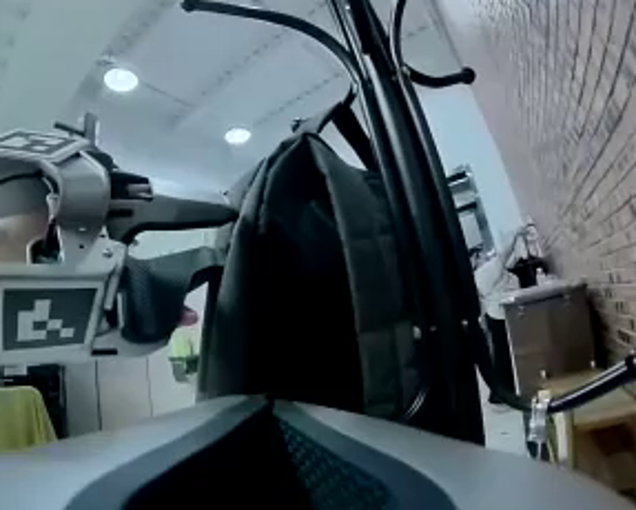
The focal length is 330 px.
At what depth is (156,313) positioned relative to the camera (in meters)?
0.210

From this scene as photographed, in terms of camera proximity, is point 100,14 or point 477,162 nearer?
point 100,14

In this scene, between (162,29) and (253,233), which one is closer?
(253,233)

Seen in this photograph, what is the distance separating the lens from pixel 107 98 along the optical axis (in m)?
4.624

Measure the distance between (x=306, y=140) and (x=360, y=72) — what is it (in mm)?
105

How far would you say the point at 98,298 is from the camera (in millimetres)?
141

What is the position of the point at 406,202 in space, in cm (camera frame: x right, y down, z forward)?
(7.5, -4.3, 27.8)

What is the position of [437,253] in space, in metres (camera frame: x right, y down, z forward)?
(0.096, 0.000, 0.263)

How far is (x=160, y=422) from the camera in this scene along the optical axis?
0.284ft

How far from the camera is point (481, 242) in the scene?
4678 millimetres

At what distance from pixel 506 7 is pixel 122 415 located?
11.005 ft

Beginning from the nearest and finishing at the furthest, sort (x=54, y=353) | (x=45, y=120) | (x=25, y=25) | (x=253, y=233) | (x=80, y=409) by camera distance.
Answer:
(x=54, y=353) < (x=253, y=233) < (x=25, y=25) < (x=45, y=120) < (x=80, y=409)

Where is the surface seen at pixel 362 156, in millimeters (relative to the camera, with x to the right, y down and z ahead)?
(52, -111, 369)

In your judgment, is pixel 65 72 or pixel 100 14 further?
pixel 65 72

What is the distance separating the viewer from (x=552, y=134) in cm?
141.9

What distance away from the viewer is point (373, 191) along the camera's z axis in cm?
29.6

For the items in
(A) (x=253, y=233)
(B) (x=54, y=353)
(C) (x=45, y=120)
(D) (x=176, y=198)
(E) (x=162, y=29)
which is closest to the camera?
(B) (x=54, y=353)

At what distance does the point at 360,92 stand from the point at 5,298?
1.065 ft

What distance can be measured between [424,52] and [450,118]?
3.699ft

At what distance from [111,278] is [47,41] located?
173.8 centimetres

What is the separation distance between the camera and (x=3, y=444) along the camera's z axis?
159.4 cm

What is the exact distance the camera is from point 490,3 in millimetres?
1350

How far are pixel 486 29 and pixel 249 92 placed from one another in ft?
15.249
